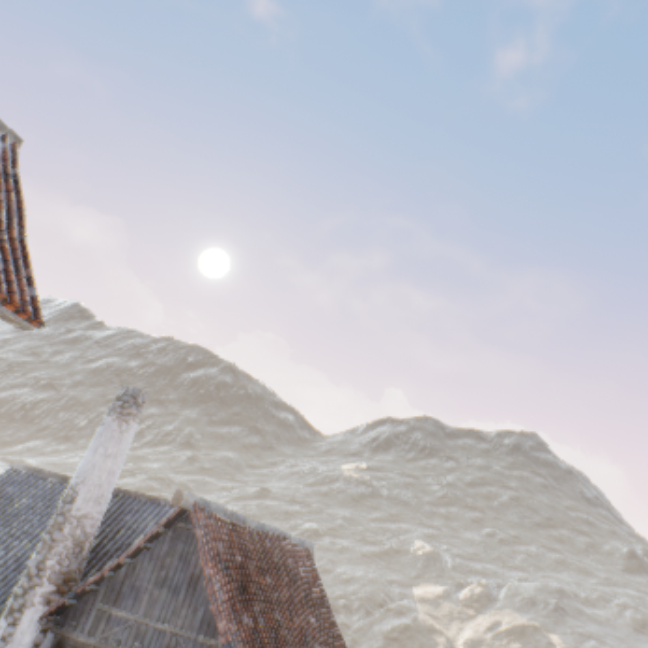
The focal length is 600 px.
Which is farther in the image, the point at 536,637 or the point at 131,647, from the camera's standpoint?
the point at 536,637

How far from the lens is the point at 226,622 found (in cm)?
1175

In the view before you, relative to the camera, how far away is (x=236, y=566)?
527 inches

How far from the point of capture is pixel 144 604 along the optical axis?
12.5 m

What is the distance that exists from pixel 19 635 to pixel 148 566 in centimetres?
258

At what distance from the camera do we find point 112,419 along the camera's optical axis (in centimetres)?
1435

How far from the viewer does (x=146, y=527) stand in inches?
618

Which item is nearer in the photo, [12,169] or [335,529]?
[12,169]

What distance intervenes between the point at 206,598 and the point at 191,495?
195cm

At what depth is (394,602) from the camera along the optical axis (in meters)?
56.4

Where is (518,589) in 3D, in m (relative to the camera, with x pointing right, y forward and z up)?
(20.86, 62.48, -27.82)

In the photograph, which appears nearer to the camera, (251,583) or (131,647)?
(131,647)

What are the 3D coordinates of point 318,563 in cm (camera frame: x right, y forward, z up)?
(-7, 6207, -2410)

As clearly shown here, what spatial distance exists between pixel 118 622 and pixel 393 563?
5994 centimetres

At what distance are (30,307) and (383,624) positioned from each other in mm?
50793

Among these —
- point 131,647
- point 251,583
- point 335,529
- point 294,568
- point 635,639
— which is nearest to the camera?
point 131,647

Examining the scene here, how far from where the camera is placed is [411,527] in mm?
80464

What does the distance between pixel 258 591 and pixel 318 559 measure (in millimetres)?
52750

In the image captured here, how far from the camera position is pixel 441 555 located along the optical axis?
69892 millimetres

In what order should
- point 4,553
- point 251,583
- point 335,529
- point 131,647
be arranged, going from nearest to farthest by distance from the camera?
point 131,647, point 251,583, point 4,553, point 335,529

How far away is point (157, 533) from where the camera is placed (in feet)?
42.1

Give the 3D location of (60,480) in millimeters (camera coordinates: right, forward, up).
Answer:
(-7179, 17690, -4328)

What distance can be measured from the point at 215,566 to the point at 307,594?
5278 millimetres
